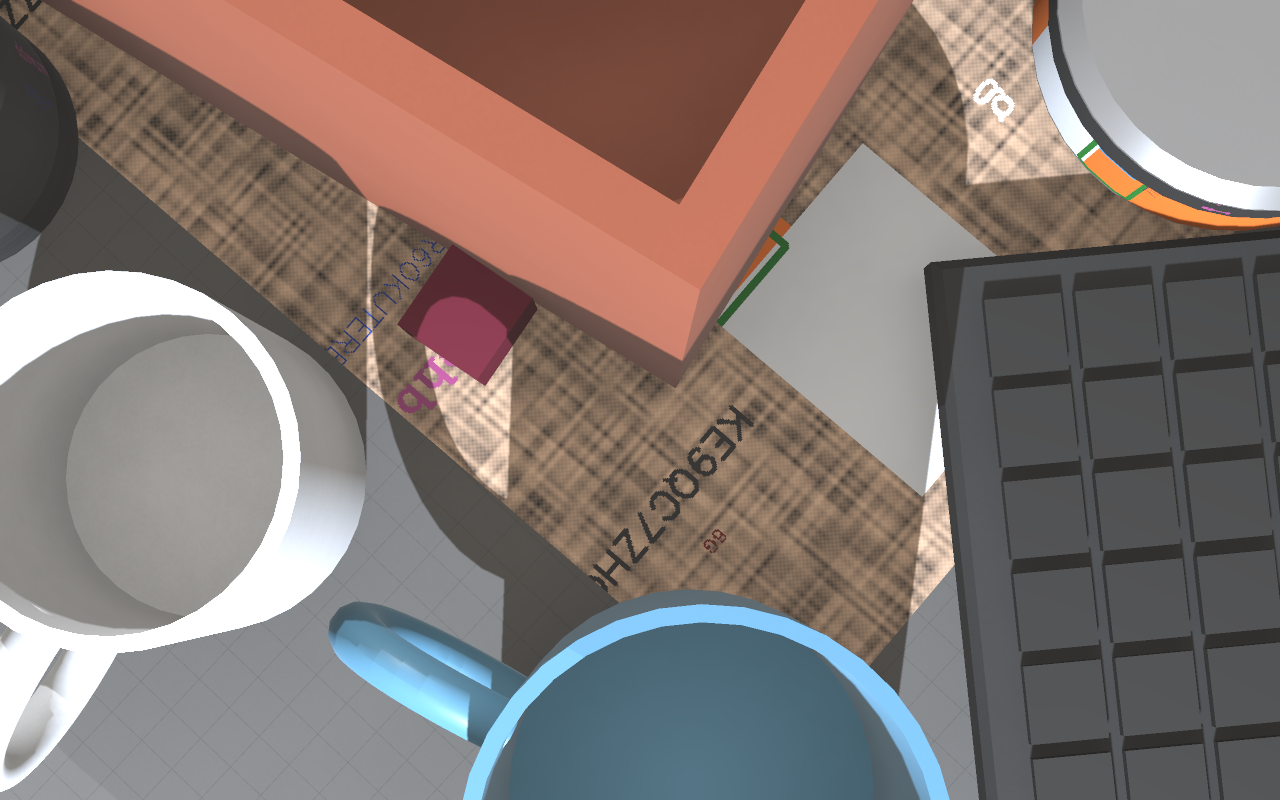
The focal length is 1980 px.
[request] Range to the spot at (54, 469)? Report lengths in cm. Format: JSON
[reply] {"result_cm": 41.2}
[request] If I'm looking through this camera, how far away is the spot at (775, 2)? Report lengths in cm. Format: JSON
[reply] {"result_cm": 42.9}
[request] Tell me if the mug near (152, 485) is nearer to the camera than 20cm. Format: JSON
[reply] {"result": false}
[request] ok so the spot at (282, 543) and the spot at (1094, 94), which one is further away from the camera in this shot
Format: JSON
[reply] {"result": "spot at (1094, 94)"}
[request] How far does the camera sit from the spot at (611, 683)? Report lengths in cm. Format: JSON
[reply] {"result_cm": 41.8}
